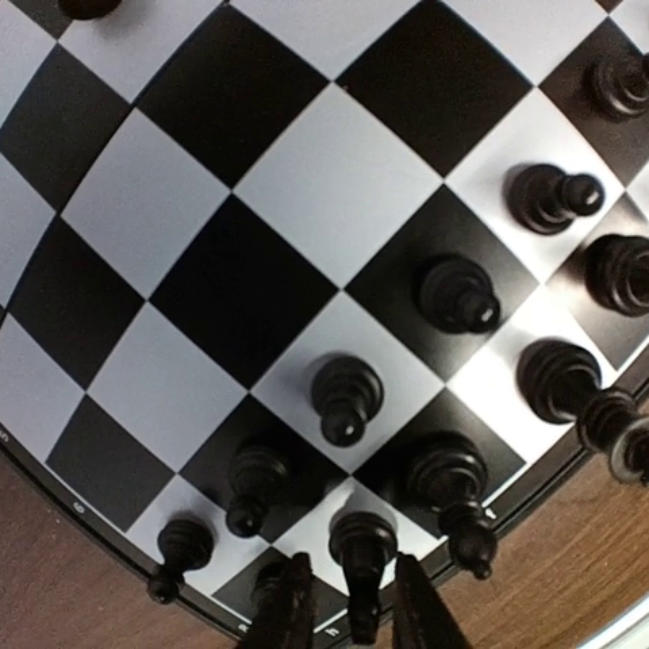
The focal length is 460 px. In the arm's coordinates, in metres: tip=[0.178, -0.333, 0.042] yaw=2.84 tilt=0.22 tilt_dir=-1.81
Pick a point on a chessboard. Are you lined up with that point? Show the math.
Chessboard: pixel (177, 202)
Going straight down, the gripper lands at: (356, 563)
Offset right in the picture ≈ -0.040 m
Offset up in the picture ≈ 0.081 m
Picture right, in the arm's axes = (cos(yaw), sin(yaw)) = (cos(2.84), sin(2.84)) = (-0.955, 0.297)
Picture up, in the arm's axes = (-sin(yaw), cos(yaw)) = (-0.297, -0.955)
Move = offset right * picture right + offset up * picture up = -0.040 * (-0.955, 0.297) + 0.081 * (-0.297, -0.955) = (0.014, -0.089) m
Target = tip + move = (0.178, -0.333) + (0.014, -0.089) = (0.192, -0.422) m
Distance to move = sqrt(0.014^2 + (-0.089)^2) = 0.090 m
Lined up (within 0.02 m)? 0.090 >= 0.02, so no
